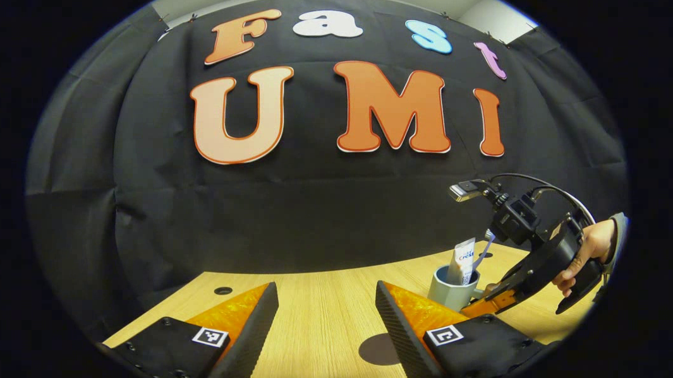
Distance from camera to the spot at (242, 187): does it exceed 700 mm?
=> Nope
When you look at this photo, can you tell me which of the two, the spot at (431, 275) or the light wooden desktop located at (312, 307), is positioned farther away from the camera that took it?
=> spot at (431, 275)
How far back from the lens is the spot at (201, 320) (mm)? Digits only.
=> 64
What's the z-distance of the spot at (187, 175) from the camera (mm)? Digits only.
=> 466
